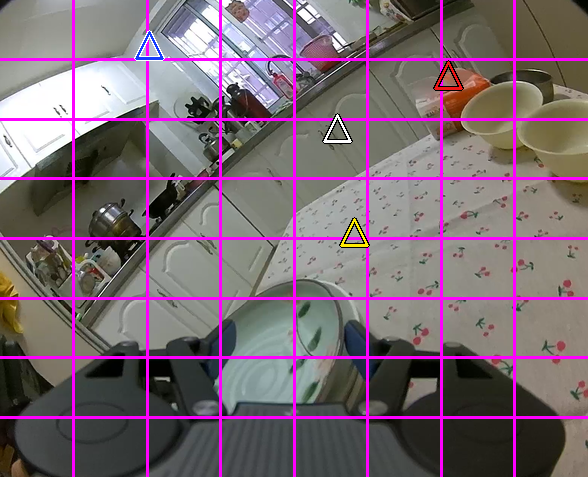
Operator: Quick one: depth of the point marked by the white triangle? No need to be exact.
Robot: Around 123 cm.
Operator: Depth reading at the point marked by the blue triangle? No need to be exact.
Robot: Around 150 cm.
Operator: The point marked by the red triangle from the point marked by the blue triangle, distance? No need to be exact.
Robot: Around 212 cm.
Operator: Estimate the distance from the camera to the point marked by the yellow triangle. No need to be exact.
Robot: Around 32 cm.
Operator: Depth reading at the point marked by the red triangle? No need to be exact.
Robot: Around 31 cm.
